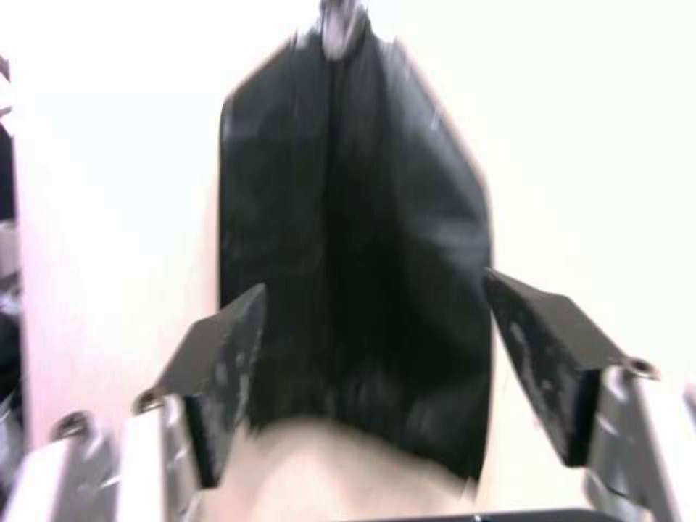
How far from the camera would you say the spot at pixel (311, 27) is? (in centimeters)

39.5 cm

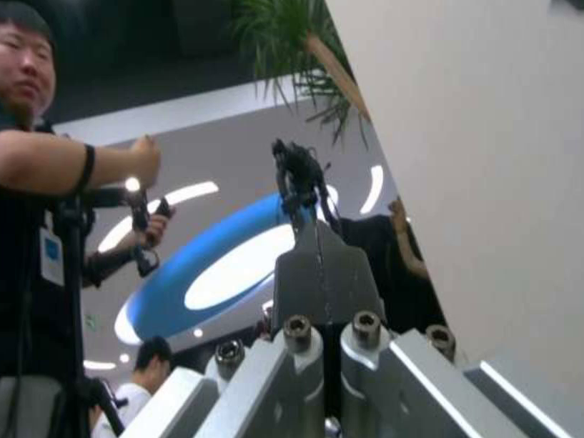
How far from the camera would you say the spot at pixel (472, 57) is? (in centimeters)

47.0 cm

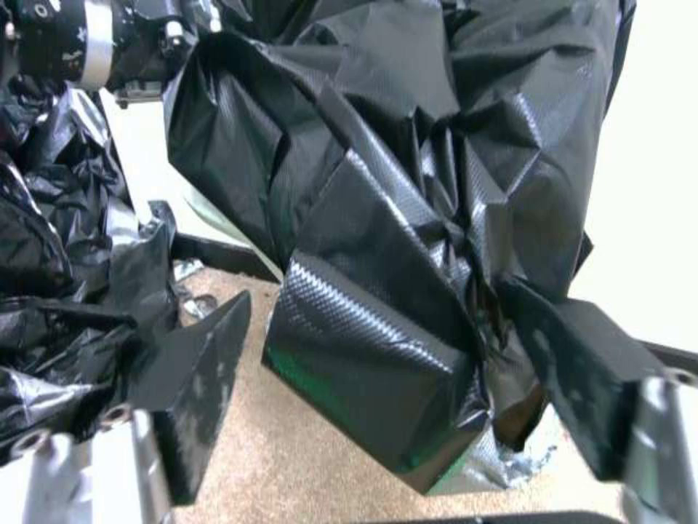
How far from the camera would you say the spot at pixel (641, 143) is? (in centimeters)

42.8 cm

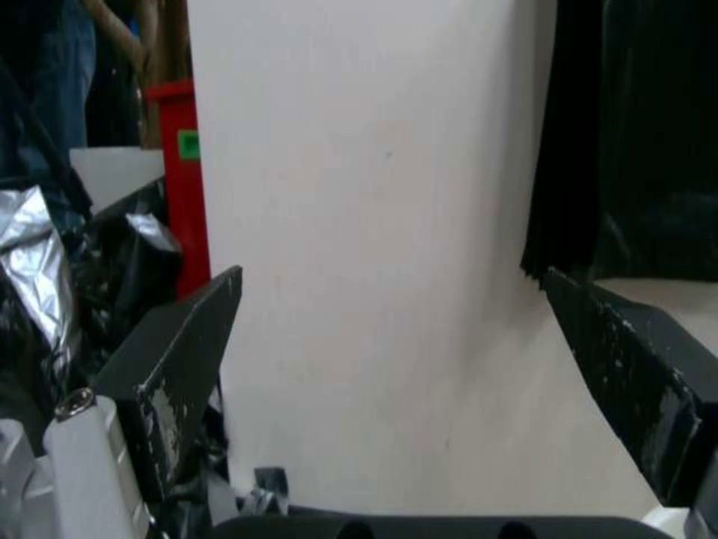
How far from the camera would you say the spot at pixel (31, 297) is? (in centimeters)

45.1 cm

